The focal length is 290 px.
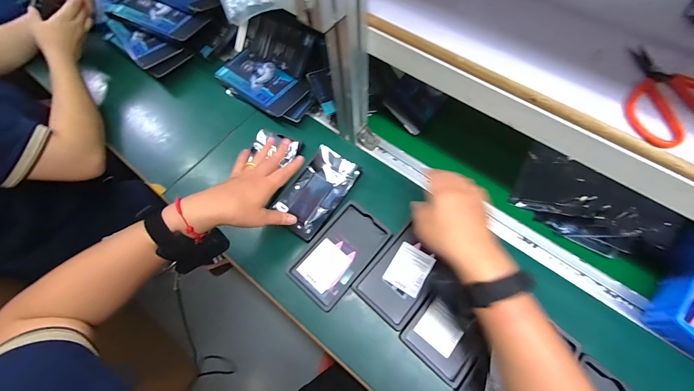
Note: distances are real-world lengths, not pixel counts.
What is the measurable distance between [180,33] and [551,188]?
758 mm

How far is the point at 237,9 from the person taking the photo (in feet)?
1.16

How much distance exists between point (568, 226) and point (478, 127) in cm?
22.6

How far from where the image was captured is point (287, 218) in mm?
425

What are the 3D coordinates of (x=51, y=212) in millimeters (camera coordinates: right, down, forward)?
(-627, 37, 624)

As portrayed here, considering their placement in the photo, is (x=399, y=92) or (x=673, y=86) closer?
(x=673, y=86)

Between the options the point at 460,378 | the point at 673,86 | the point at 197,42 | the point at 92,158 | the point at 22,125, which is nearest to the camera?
the point at 673,86

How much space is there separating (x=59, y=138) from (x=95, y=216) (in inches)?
10.98

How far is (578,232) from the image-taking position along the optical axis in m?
0.45

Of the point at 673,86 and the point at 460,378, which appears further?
the point at 460,378

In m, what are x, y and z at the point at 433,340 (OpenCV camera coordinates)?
(0.122, 0.204, 0.416)

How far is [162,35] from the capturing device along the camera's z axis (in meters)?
0.61

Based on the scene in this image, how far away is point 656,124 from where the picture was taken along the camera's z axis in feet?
0.92

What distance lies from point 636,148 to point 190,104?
0.74m

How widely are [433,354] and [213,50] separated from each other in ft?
2.34

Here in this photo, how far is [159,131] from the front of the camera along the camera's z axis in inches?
23.20

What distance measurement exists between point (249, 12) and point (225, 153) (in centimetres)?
26.7

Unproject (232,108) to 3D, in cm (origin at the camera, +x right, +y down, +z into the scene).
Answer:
(-23.2, -17.6, 59.6)

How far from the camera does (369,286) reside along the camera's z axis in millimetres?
445

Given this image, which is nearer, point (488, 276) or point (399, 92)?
point (488, 276)

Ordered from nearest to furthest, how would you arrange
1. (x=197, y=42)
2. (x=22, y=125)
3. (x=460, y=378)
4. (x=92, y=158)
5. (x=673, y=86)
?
(x=673, y=86) → (x=460, y=378) → (x=22, y=125) → (x=92, y=158) → (x=197, y=42)

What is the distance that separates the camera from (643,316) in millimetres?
417

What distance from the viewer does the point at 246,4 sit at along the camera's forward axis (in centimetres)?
35.1
